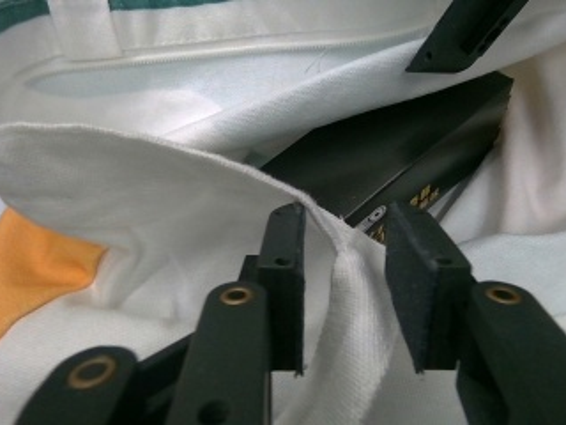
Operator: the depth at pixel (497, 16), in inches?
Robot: The depth of pixel (497, 16) is 4.1 inches.
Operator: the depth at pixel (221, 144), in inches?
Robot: The depth of pixel (221, 144) is 6.3 inches.
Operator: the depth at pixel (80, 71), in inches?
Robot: The depth of pixel (80, 71) is 7.4 inches.
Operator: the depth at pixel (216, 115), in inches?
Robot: The depth of pixel (216, 115) is 6.2 inches.
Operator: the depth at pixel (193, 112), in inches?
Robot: The depth of pixel (193, 112) is 7.6 inches.
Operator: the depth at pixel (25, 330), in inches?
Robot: The depth of pixel (25, 330) is 7.3 inches.
